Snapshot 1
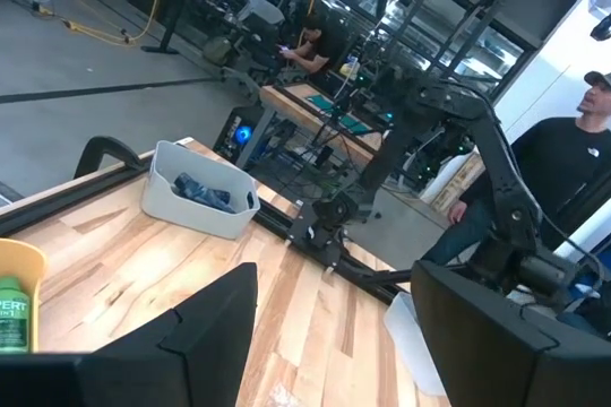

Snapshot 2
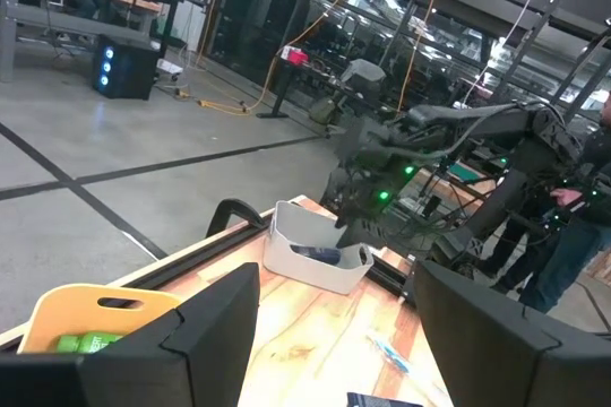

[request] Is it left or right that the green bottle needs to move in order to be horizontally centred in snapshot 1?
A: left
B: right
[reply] B
